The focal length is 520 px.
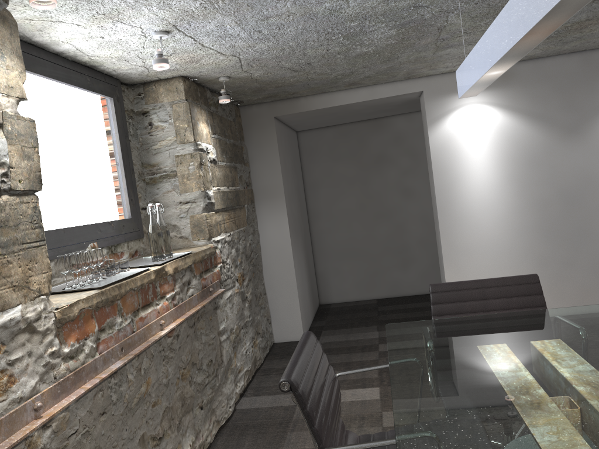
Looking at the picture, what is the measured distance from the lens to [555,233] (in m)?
4.31

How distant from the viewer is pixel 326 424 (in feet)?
4.93

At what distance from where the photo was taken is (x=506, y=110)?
14.0ft

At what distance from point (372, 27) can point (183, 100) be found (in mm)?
1250

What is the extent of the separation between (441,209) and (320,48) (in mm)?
1970

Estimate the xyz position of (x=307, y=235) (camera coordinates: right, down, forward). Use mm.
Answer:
(87, 120, 5736)

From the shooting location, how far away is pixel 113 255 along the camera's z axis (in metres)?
2.86

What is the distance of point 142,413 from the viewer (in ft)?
7.09

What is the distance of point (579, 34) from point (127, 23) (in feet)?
9.89

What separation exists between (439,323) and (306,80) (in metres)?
2.33

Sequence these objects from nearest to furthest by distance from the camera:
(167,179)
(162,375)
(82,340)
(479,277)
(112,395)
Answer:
(82,340), (112,395), (162,375), (167,179), (479,277)

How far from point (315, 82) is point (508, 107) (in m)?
1.63

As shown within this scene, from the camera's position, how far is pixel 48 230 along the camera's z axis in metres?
2.28

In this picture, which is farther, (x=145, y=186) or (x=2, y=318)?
(x=145, y=186)

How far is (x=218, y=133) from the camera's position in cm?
379

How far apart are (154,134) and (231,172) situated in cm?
83

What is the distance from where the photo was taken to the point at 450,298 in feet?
7.60

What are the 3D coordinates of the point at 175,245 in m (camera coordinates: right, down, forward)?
(-0.80, 0.13, 3.34)

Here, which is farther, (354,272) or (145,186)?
(354,272)

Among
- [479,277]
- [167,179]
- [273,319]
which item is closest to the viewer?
[167,179]

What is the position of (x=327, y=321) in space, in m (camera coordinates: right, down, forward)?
(0.29, 0.98, 5.21)

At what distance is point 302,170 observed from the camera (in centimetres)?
593
